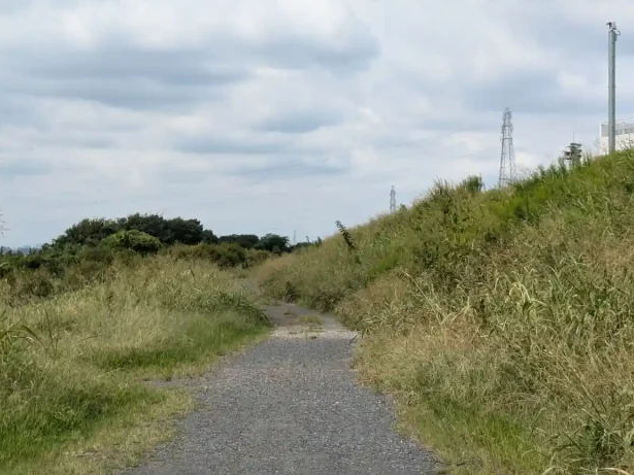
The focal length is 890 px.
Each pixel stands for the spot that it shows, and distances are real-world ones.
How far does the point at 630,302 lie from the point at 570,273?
1878mm

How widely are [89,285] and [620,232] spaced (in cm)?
1276

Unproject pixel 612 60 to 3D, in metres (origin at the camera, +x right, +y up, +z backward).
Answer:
(7.15, 4.30, -22.46)

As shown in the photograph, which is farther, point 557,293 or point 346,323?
point 346,323

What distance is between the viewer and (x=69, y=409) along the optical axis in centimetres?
821

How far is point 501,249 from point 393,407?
6.21 metres

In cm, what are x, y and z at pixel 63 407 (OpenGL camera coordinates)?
(-238, -160, -821)

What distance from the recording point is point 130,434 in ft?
25.7

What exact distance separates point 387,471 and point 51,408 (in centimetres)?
330

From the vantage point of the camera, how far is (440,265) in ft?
51.3

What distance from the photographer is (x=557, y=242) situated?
42.4 feet

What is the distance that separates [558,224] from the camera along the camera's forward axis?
14.6 m

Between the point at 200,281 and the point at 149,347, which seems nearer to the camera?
the point at 149,347

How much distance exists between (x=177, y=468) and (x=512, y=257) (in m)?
7.98

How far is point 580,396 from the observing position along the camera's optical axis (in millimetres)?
6521

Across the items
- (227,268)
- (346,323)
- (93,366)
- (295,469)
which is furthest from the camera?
(227,268)

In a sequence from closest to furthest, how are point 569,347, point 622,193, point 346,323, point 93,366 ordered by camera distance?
point 569,347, point 93,366, point 622,193, point 346,323

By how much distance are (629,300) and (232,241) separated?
2075 inches

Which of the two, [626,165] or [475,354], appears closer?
[475,354]

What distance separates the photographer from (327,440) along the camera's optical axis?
777cm

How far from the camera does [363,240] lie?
31.4 metres

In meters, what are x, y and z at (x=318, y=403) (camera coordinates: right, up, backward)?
(0.01, -1.81, -9.75)

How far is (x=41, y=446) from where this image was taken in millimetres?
7101
